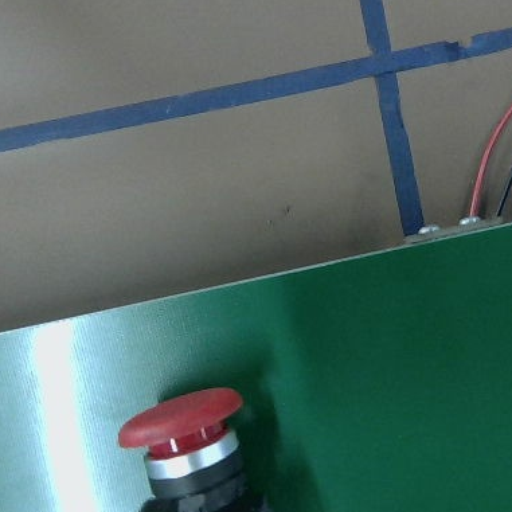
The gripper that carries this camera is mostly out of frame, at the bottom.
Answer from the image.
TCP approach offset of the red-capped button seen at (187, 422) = 4 centimetres
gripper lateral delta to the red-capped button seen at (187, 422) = left: 5 centimetres
